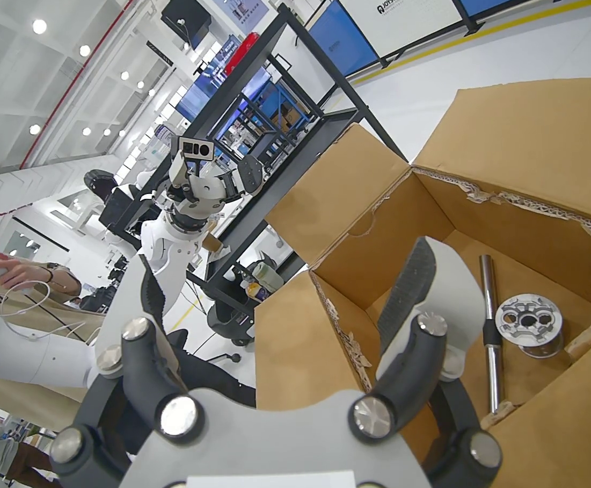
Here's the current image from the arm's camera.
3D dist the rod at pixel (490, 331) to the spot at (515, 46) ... 2.232 m
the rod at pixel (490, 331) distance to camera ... 0.319 m
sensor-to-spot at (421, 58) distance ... 2.497 m
